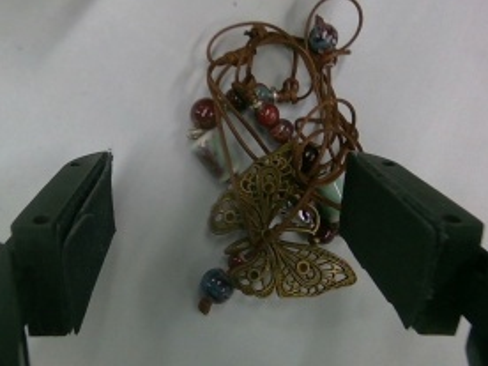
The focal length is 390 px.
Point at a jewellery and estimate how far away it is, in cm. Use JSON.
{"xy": [274, 207], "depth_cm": 12.0}
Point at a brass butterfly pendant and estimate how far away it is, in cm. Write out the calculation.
Position in the image: (285, 264)
Edges: (243, 174), (302, 296)
Size in the image = √((302 − 243)² + (296 − 174)²) = 136 px
True size ≈ 4.2 cm
Depth = focal length × true size ÷ size in the image = 390 × 4.2 ÷ 136 = 12.0 cm
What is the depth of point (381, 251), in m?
0.082
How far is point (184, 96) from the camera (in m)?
0.131
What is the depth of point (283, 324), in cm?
12.4
